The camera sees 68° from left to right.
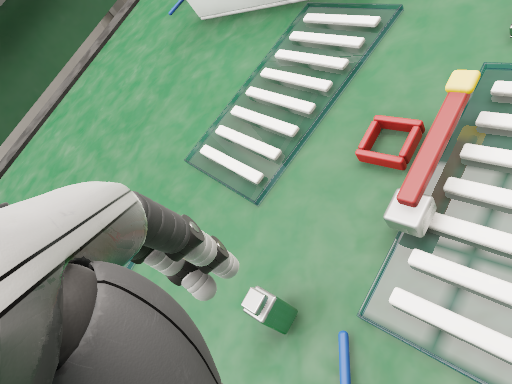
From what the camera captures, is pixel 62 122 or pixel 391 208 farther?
pixel 62 122

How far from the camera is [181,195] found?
573 millimetres

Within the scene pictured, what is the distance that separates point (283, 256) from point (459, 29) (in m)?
0.345

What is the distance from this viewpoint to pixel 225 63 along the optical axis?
2.294 feet

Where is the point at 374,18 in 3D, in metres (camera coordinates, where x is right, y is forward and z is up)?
(0.165, 0.528, 0.242)

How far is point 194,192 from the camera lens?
560 mm

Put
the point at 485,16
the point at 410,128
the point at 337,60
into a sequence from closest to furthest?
the point at 410,128 < the point at 485,16 < the point at 337,60

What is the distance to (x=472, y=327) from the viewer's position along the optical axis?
0.952 feet

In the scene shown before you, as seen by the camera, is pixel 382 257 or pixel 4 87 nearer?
pixel 382 257

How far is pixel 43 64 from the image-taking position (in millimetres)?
1292

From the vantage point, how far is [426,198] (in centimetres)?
33.5

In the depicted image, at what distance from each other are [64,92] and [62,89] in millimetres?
21

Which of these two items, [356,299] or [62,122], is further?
[62,122]

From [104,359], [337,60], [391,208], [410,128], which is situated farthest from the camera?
[337,60]

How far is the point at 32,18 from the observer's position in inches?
48.73

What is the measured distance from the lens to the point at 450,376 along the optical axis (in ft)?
0.958

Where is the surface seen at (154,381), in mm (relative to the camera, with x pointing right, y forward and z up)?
(-21, 79, -40)

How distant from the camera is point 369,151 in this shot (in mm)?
414

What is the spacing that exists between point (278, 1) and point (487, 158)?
49.7 cm

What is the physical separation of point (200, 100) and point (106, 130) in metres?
0.263

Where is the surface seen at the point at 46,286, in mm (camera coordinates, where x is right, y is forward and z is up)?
(-38, 68, -17)

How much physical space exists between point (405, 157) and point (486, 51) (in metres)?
0.161

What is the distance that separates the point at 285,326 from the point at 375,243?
121 millimetres
